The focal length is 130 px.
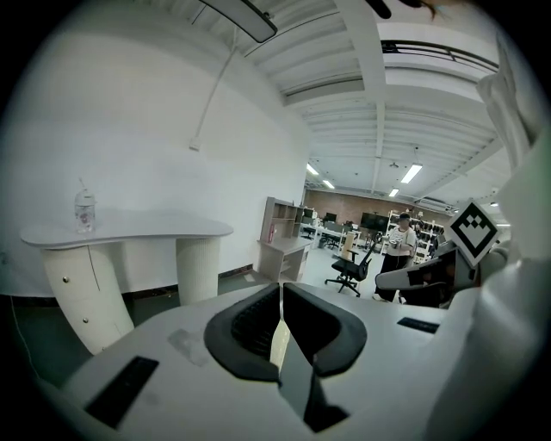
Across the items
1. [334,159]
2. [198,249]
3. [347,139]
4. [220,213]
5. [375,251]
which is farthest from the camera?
[375,251]

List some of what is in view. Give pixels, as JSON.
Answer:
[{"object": "table", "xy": [130, 230]}, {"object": "clear bottle", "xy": [83, 211]}]

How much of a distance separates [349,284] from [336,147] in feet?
8.944

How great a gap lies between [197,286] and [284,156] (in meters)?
1.750

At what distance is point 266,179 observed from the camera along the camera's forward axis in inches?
60.53

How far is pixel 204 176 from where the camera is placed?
3.155 feet

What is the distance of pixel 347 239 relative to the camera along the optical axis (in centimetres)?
302.2

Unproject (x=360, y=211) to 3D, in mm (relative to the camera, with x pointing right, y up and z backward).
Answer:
(2905, 296, -4101)

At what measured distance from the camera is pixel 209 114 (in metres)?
0.831

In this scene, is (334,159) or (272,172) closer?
(272,172)

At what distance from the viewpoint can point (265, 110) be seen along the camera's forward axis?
124.6cm

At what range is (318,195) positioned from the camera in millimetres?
4524

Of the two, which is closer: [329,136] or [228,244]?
[228,244]

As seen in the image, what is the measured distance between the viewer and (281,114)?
4.739ft

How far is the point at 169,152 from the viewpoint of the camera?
0.702m

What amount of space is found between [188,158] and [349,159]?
3.299 meters

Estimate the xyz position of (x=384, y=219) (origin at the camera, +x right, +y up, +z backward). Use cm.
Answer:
(378.8, 2.5, -384.6)

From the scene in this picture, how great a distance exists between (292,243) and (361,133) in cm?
222.6
